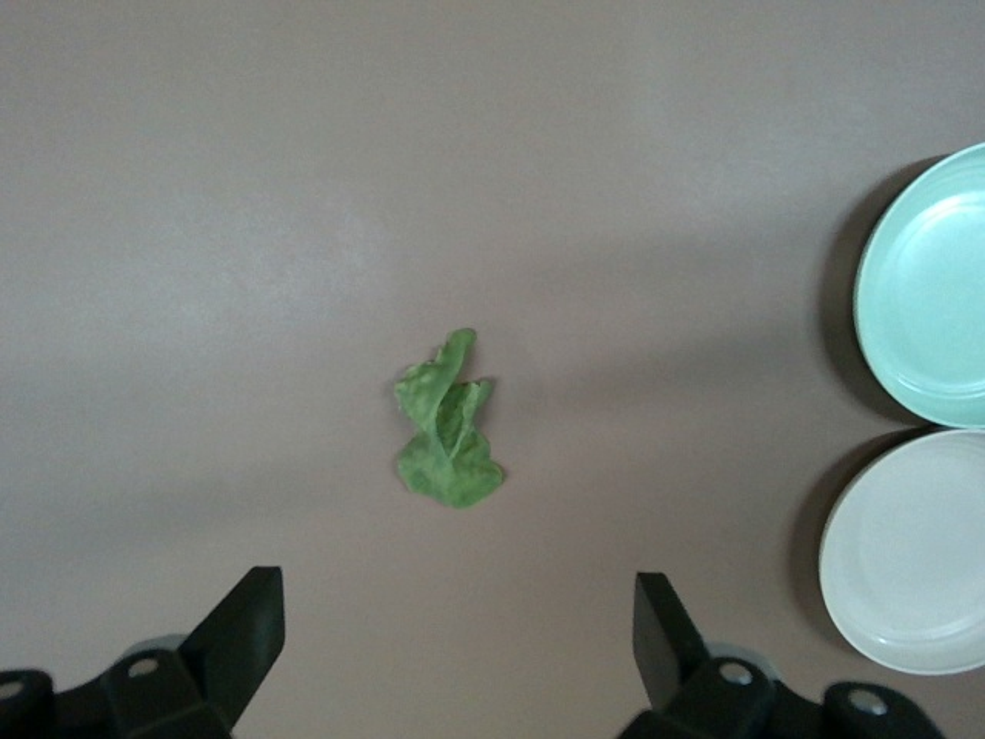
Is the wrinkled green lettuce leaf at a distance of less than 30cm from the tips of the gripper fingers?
Yep.
